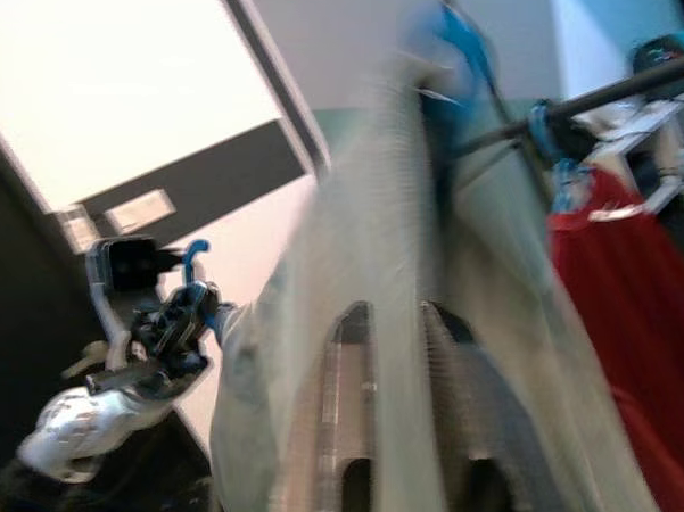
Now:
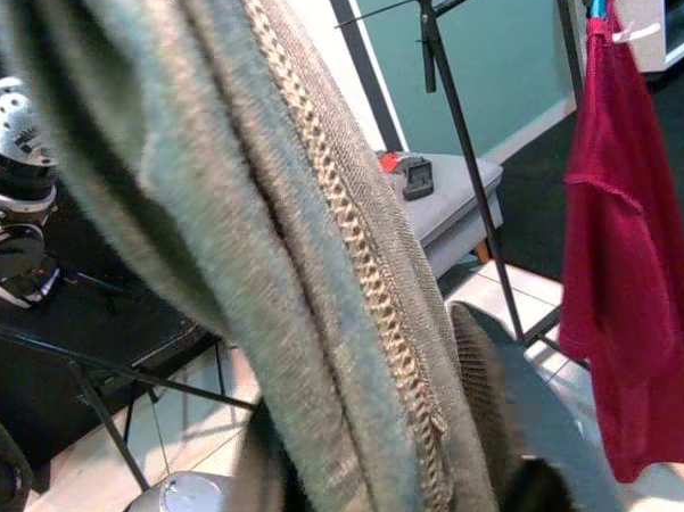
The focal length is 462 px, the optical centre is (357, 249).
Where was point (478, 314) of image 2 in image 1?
on the gripper
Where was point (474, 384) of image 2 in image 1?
on the gripper
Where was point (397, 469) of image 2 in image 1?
moved
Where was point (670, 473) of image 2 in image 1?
out of view
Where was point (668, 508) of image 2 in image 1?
out of view
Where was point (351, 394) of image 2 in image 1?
moved
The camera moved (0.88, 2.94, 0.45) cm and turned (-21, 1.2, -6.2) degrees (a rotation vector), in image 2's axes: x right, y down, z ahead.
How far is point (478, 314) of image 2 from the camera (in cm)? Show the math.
Match in image 1: it moves with the camera, so can't triangulate
Depth ≈ 8.9 cm
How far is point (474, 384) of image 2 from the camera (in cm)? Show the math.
Match in image 1: it moves with the camera, so can't triangulate
Depth ≈ 7.5 cm
